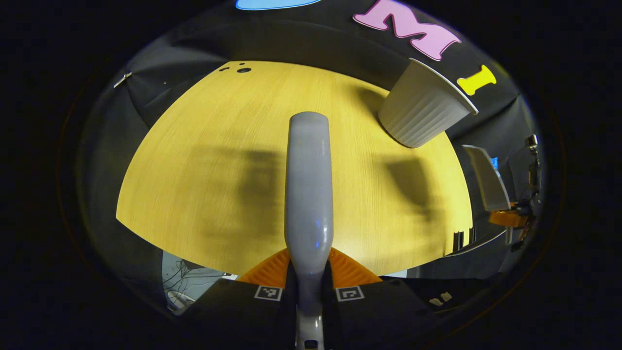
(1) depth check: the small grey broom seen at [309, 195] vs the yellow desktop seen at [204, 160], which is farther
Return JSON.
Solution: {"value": "yellow desktop"}
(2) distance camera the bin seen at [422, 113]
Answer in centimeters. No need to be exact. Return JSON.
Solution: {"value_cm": 27}
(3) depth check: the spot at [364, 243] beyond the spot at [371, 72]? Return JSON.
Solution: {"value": false}
